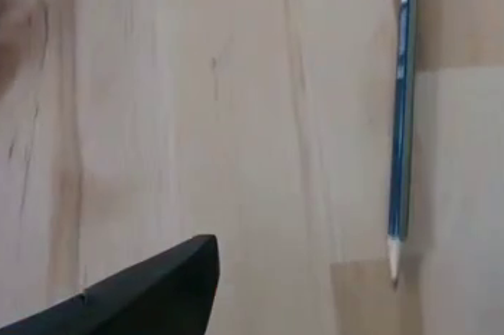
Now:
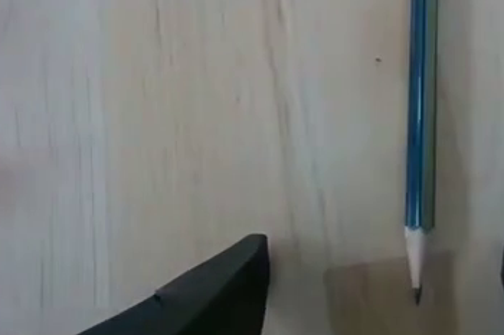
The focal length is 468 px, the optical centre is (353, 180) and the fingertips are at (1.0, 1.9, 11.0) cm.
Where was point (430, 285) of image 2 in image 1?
[404, 278]
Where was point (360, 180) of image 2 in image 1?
[357, 203]
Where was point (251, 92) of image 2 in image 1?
[281, 140]
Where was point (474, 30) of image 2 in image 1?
[439, 101]
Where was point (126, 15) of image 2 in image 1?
[193, 81]
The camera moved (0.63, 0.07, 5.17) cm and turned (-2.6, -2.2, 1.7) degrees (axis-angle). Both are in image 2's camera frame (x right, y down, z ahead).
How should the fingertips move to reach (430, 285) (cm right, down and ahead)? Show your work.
Match in image 1: (404, 278)
Lens distortion: small
With the camera's turn undone = (404, 278) rotated by (2.6, 2.2, -1.7) degrees = (424, 255)
Parallax in y = 255 - 285 = -30 px
Pixels from centre = 255 - 180 = 75 px
Depth = (focal length * move down - pixels from centre * move ahead) / parallax = (468 * 0.07 - 75 * 5.17) / (-30) = (32.76 - 387.75) / (-30) = -354.99 / (-30) = 11.8 cm
Right of the camera = (x - centre x) * depth / focal length = (430 - 353) * 11.8 / 468 = 1.9 cm
Down from the camera = (y - centre y) * depth / focal length = (285 - 180) * 11.8 / 468 = 2.6 cm
Offset = (right, down, depth) - fingertips = (1.9, 2.6, 11.8) - (1.0, 1.9, 11.0) = (0.9, 0.7, 0.8) cm
Would the fingertips close on that exact spot? maybe
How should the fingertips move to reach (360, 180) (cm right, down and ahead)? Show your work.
Match in image 1: (357, 203)
Lens distortion: small
With the camera's turn undone = (357, 203) rotated by (2.6, 2.2, -1.7) degrees = (375, 181)
Parallax in x = 375 - 360 = 15 px
Pixels from centre = 375 - 353 = 22 px
Depth = (focal length * move right - pixels from centre * move ahead) / parallax = (468 * 0.63 - 22 * 5.17) / 15 = (294.84 - 113.74) / 15 = 181.1 / 15 = 12.1 cm
Right of the camera = (x - centre x) * depth / focal length = (360 - 353) * 12.1 / 468 = 0.2 cm
Down from the camera = (y - centre y) * depth / focal length = (180 - 180) * 12.1 / 468 = 0.0 cm
Offset = (right, down, depth) - fingertips = (0.2, 0.0, 12.1) - (1.0, 1.9, 11.0) = (-0.8, -1.9, 1.1) cm
Would the fingertips close on that exact spot? no
